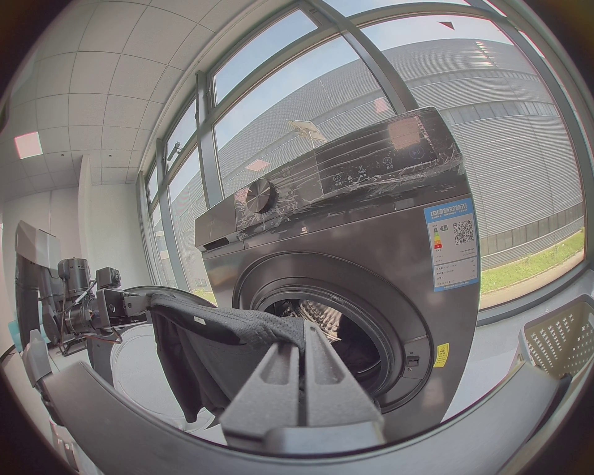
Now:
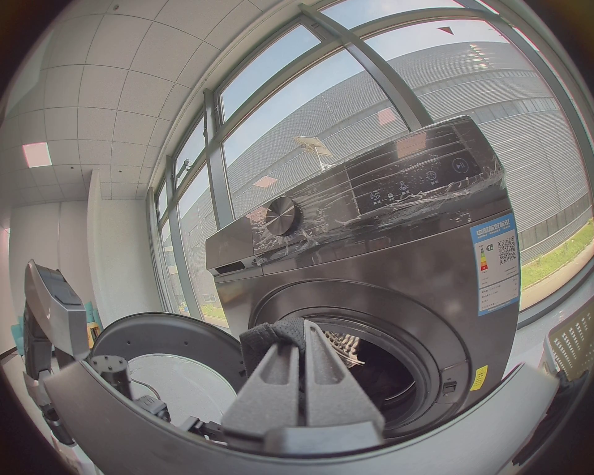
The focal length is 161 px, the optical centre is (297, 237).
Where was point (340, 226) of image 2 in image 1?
[307, 204]
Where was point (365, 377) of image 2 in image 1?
[341, 352]
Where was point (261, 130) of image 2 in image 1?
[253, 113]
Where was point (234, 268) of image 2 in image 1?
[219, 244]
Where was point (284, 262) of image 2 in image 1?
[262, 236]
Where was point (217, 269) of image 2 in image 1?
[205, 246]
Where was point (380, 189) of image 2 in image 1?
[341, 172]
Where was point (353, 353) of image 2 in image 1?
[333, 330]
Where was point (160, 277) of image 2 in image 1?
[151, 262]
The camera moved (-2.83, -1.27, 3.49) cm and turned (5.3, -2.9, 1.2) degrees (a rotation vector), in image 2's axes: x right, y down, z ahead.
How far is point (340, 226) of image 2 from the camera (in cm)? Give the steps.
In image 1: (307, 204)
Lens distortion: small
With the camera's turn undone = (307, 204) rotated by (-5.3, 2.9, -1.2) degrees = (314, 219)
Parallax in x = 314 − 340 = -26 px
Pixels from centre = 314 − 297 = 17 px
Depth = (focal length × move right − pixels from centre × move ahead) ÷ parallax = (161 × (-2.83) − 17 × 3.49) ÷ (-26) = (-455.63 − 59.33) ÷ (-26) = -514.96 ÷ (-26) = 19.8 cm
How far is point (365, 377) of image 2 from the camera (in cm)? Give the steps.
In image 1: (341, 352)
Lens distortion: too large to triangulate
Depth ≈ 33.9 cm
